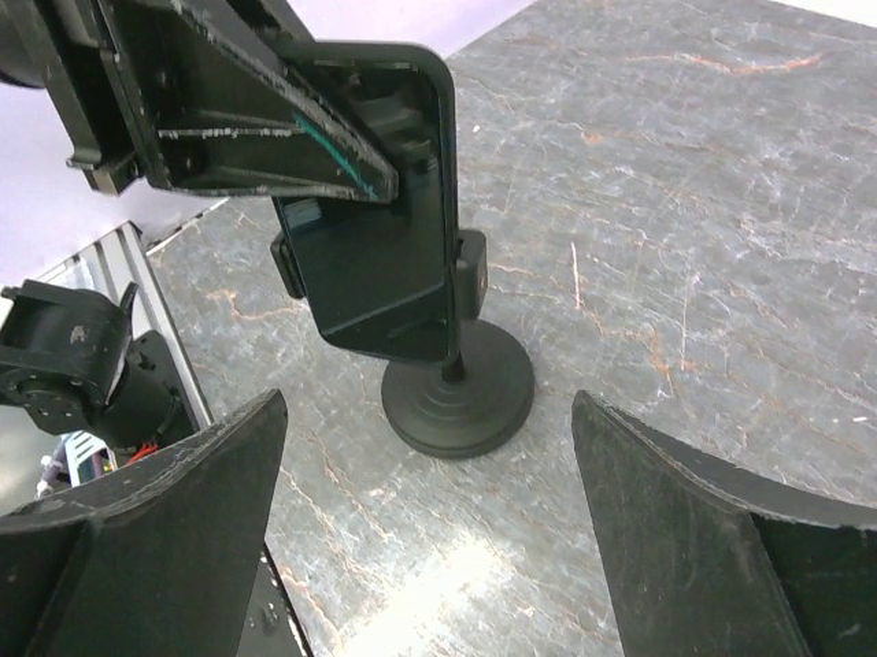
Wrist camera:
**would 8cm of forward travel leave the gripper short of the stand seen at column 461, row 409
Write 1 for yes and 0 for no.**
1

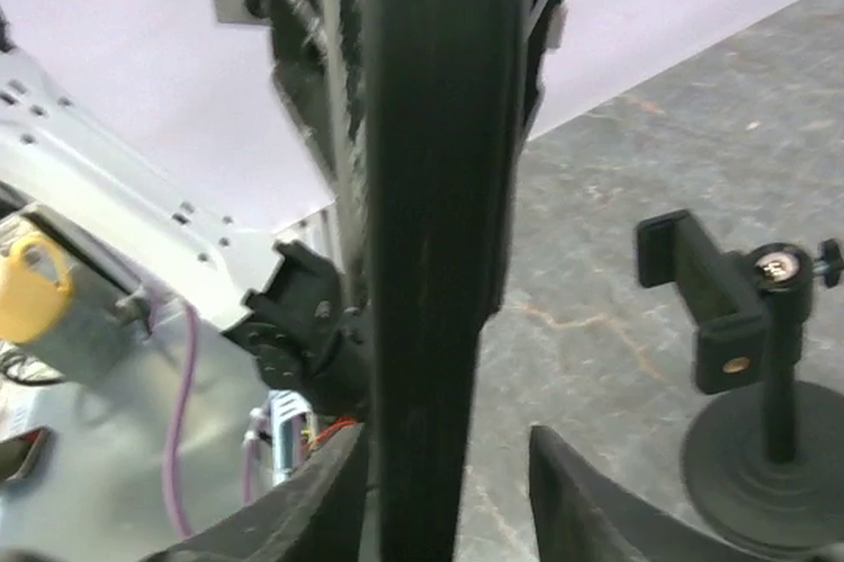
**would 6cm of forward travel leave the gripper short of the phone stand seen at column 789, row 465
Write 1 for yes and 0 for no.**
1

